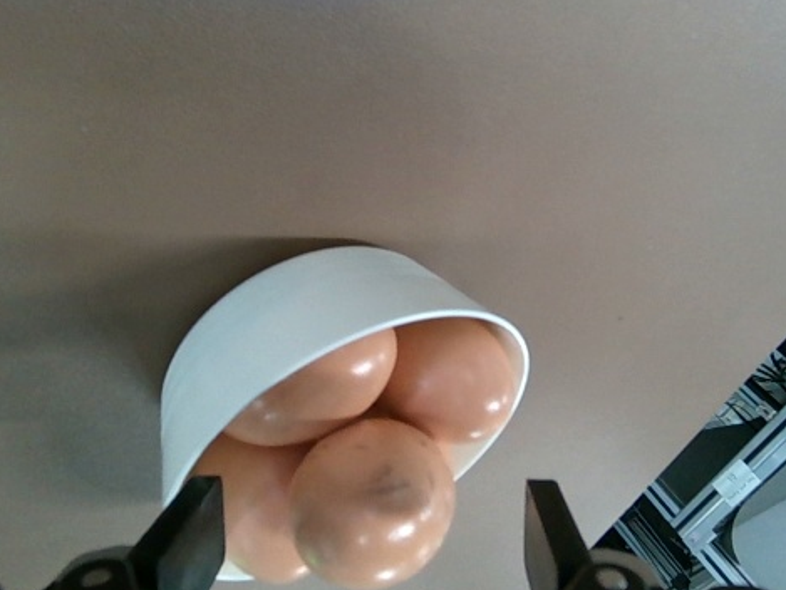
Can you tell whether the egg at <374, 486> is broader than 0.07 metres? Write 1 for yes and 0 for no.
0
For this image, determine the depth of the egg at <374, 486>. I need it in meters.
0.167 metres.
